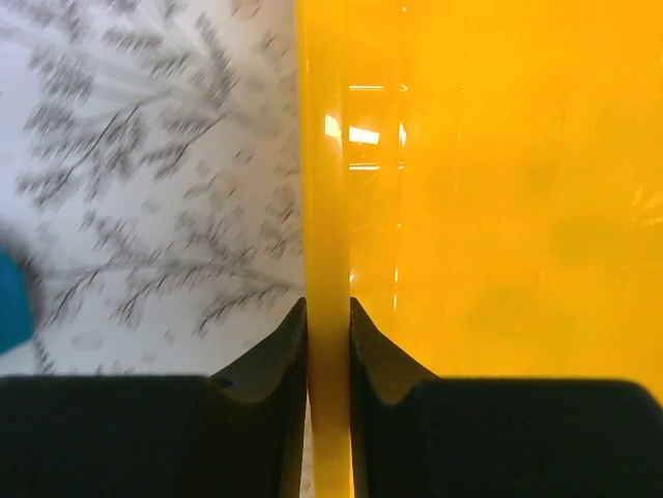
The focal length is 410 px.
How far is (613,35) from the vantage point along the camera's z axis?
0.540ft

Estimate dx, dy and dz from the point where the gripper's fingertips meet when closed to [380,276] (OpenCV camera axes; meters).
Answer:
(0.023, -0.009, 0.029)

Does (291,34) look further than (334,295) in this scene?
Yes

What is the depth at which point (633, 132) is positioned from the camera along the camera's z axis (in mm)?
176

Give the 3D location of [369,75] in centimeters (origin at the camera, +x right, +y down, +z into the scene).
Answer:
(1.4, -6.7, 15.3)

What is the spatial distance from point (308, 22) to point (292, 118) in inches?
2.40

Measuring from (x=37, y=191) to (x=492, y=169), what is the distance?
6.92 inches

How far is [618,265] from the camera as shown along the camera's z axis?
202 mm

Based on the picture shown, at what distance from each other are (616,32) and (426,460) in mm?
201

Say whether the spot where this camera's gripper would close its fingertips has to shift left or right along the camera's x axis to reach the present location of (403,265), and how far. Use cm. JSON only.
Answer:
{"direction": "right", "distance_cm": 3.3}

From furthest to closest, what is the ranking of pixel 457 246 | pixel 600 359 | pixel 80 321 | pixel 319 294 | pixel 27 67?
pixel 600 359
pixel 457 246
pixel 80 321
pixel 27 67
pixel 319 294

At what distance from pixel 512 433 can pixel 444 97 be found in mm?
154

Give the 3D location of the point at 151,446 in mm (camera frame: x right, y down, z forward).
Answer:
(-14, 15, 30)

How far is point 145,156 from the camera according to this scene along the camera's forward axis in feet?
0.481

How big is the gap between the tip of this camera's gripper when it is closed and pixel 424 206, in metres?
0.061

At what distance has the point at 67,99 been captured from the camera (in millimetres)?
136

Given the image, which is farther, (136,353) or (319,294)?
(136,353)

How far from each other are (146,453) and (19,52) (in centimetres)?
15.4

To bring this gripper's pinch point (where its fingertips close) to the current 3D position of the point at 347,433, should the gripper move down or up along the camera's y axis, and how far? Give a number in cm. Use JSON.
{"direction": "down", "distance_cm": 3.5}

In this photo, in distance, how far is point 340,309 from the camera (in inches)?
4.47

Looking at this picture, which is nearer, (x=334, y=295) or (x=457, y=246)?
(x=334, y=295)

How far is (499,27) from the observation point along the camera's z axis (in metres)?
0.158

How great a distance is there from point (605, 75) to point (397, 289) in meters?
0.125

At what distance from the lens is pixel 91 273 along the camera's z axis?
0.153 metres

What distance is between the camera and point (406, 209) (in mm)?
171

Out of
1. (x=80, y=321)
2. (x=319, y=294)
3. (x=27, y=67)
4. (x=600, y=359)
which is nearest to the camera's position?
(x=319, y=294)

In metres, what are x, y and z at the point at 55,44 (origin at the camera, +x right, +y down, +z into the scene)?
(-0.090, -0.068, 0.131)
